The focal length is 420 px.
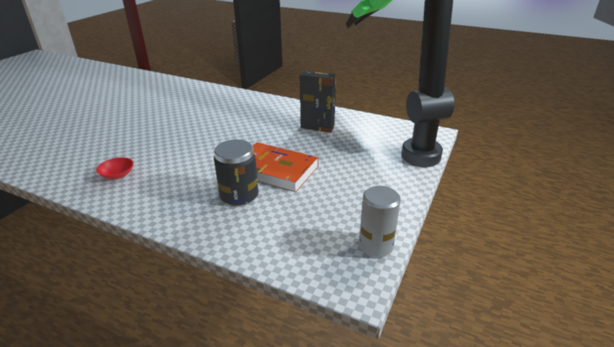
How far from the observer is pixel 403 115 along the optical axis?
9.086 ft

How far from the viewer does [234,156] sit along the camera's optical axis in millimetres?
839

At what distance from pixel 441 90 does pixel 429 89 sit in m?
0.029

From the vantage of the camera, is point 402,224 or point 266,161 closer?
point 402,224

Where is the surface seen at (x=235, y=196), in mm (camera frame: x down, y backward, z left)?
(48, -881, 151)

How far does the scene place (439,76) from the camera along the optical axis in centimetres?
92.6

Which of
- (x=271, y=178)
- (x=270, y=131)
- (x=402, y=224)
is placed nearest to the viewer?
(x=402, y=224)

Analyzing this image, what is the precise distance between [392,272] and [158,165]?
2.083 ft

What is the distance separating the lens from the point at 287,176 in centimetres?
94.8

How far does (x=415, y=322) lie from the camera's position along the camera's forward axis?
1418mm

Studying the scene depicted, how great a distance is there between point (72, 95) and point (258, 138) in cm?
73.8

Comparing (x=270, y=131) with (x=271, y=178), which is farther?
(x=270, y=131)

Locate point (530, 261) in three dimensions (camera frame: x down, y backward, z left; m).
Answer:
(0.350, -1.654, -0.888)

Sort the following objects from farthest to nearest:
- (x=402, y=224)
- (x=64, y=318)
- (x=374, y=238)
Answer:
(x=64, y=318) > (x=402, y=224) > (x=374, y=238)

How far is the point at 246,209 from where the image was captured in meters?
0.892

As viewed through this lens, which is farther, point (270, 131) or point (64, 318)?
point (64, 318)

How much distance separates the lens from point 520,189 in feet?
6.751

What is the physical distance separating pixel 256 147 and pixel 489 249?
45.65 inches

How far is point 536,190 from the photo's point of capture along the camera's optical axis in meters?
2.052

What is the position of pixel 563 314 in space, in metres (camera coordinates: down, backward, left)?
(0.491, -1.441, -0.890)

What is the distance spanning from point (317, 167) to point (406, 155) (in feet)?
0.733

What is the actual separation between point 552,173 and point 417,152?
153.9cm

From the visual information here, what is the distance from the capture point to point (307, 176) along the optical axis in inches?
38.79
